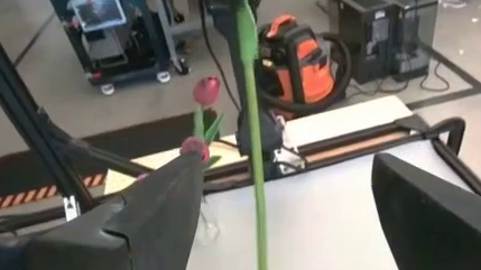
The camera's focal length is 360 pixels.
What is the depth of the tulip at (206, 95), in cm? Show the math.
Real size ≈ 4.5 cm
Endpoints: (206, 77), (206, 108)
Apparent size = 108 − 77 = 31 px
Depth = focal length × real size ÷ apparent size = 360 × 4.5 ÷ 31 = 52.3 cm
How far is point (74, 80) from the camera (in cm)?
305.7
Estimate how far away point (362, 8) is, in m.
2.224
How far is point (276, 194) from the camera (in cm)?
72.3
